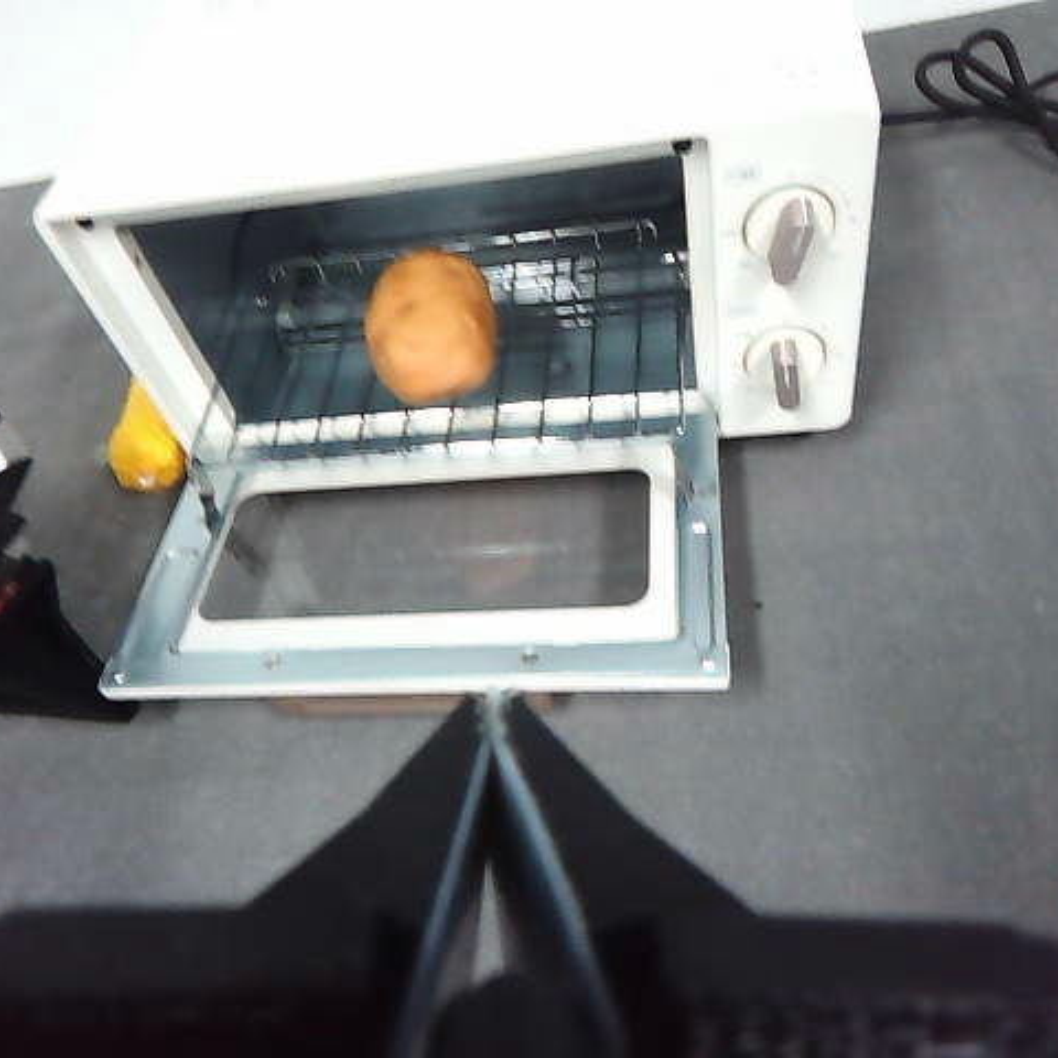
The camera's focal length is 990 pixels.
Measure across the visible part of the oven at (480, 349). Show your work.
True size ≈ 35.4 cm
Opposite edges: (121, 352), (857, 346)
Apparent size = √((857 - 121)² + (352 - 346)²) = 736 px
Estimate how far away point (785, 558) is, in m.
0.495
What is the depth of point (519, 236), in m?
0.600
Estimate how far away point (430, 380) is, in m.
0.489
